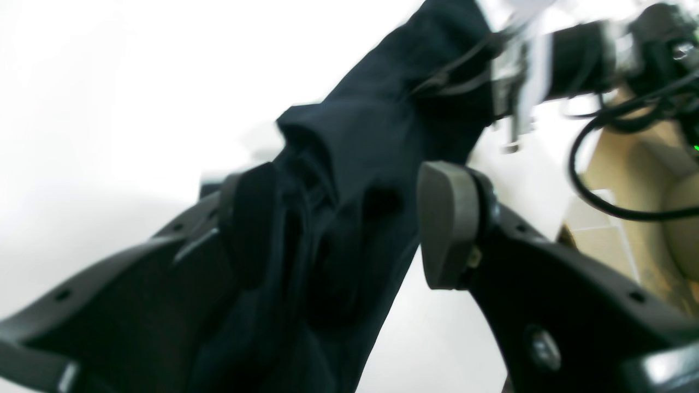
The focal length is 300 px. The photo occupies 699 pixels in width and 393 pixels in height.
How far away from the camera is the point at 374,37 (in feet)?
0.98

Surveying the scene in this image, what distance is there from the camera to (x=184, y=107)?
244mm

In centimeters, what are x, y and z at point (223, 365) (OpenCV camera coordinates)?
(-9.1, 11.5, 20.3)

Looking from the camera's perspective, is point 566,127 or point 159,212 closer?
point 159,212

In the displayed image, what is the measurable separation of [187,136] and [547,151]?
395 millimetres

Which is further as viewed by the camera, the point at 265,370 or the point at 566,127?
the point at 566,127

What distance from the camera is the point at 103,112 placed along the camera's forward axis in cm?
22.9

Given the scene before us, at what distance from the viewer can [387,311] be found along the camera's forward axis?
0.840 feet

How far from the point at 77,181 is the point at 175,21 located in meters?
0.16

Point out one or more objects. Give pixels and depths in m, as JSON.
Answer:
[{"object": "T-shirt", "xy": [349, 137], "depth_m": 0.258}]

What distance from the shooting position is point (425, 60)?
0.30m

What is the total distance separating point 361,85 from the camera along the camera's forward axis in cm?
28.3

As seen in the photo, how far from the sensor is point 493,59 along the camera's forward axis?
250 mm

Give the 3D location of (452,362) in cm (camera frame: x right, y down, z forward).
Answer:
(8.7, 14.6, 26.5)

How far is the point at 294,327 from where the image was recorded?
8.60 inches

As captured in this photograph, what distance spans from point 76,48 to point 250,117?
145 millimetres

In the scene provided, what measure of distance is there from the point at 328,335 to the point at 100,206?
0.20 m
